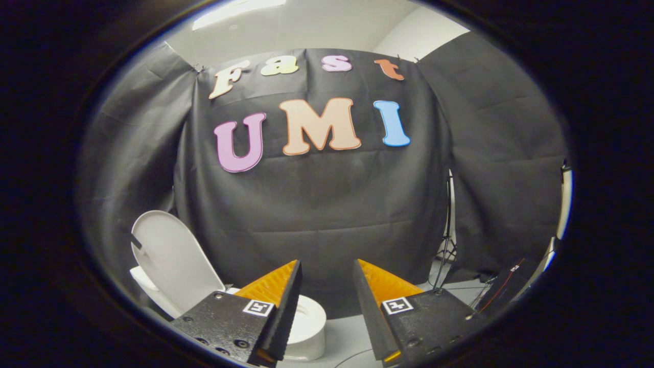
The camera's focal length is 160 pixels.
> What distance is the thin black stand at pixel 447,230 from the camera at in metres? Use a full sentence.
The estimated depth of the thin black stand at pixel 447,230 from the camera is 0.795 m.
> What's the distance from my viewpoint to the point at 403,188 in metres? Use a full sentence.
The camera sees the point at 403,188 at a depth of 0.674 m.
> what is distance of the black cloth wall at pixel 317,204 to the camera
Give it in metres. Use a full sentence.
From where the picture was taken, the black cloth wall at pixel 317,204 is about 0.649 m away.
> The point at 403,188 to the thin black stand at pixel 447,230, how far in metres? Use a full sentence.
Between the point at 403,188 and the thin black stand at pixel 447,230, the distance is 0.512 m.
> Distance of the point at 270,126 relative to the black cloth wall at pixel 317,204 in metres? Use a full sentence.
As the crow flies, the black cloth wall at pixel 317,204 to the point at 270,126 is 0.442 m.
